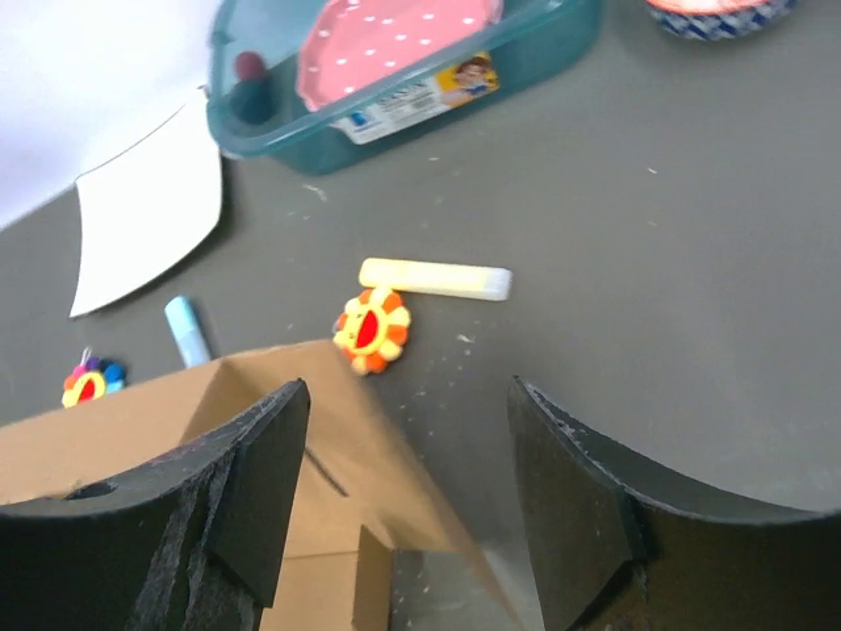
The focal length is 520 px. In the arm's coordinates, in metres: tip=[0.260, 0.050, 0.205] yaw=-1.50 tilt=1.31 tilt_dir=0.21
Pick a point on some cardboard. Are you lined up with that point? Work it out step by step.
Cardboard: pixel (369, 502)
Spot straight below the gripper: (553, 468)
Gap right in the image ≈ -0.091 m
Gap up in the image ≈ -0.021 m
Image right, in the arm's axes = (cos(yaw), sin(yaw)) = (cos(-1.50), sin(-1.50)) = (0.071, -0.997)
Image up, in the arm's axes = (-sin(yaw), cos(yaw)) = (0.997, 0.071)
Move = gap right * image right + gap up * image up = -0.091 * (0.071, -0.997) + (-0.021) * (0.997, 0.071) = (-0.027, 0.089) m
New position = tip + move = (0.260, 0.050) + (-0.027, 0.089) = (0.233, 0.139) m
Distance to move = sqrt((-0.027)^2 + 0.089^2) = 0.093 m
Lined up (within 0.02 m)? 0.093 >= 0.02, so no
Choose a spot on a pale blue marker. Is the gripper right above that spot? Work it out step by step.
Pale blue marker: pixel (179, 312)
Spot straight below the gripper: (553, 468)
Gap right in the image ≈ -0.328 m
Gap up in the image ≈ 0.156 m
Image right, in the arm's axes = (cos(yaw), sin(yaw)) = (cos(-1.50), sin(-1.50)) = (0.071, -0.997)
Image up, in the arm's axes = (-sin(yaw), cos(yaw)) = (0.997, 0.071)
Move = gap right * image right + gap up * image up = -0.328 * (0.071, -0.997) + 0.156 * (0.997, 0.071) = (0.132, 0.338) m
New position = tip + move = (0.260, 0.050) + (0.132, 0.338) = (0.392, 0.388) m
Distance to move = sqrt(0.132^2 + 0.338^2) = 0.363 m
Lined up (within 0.02 m)? 0.363 >= 0.02, so no
